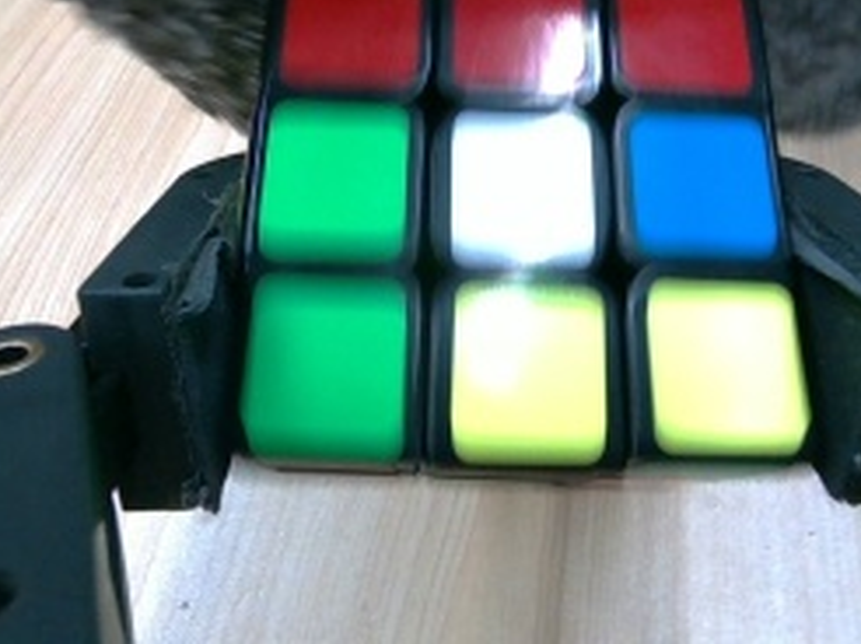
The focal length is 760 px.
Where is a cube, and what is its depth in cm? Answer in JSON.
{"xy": [519, 215], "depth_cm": 8.0}
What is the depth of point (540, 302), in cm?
7.7
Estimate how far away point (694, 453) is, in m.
0.07
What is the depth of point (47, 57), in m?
0.32
